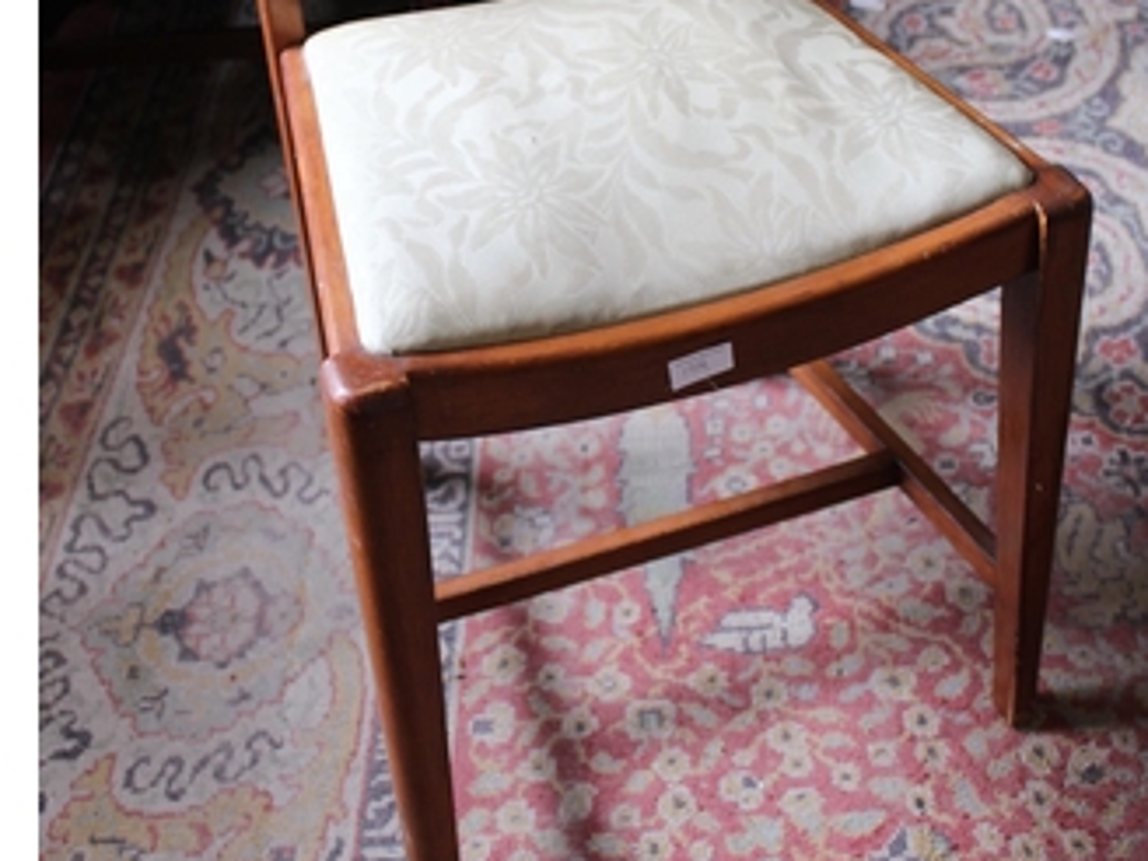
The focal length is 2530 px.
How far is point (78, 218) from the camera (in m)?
2.38
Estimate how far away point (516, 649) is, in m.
1.84
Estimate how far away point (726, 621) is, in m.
1.85
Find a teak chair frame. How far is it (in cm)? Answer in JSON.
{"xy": [621, 348], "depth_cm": 145.5}
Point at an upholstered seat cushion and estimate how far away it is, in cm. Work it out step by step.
Position in the image: (621, 152)
Edges: (334, 180), (992, 138)
Apparent span = √((992 - 334)² + (180 - 138)²) = 659 px
True span ≈ 40.5 cm
Distance from the camera = focal length · true span / apparent span = 2530 · 40.5 / 659 = 155.5 cm
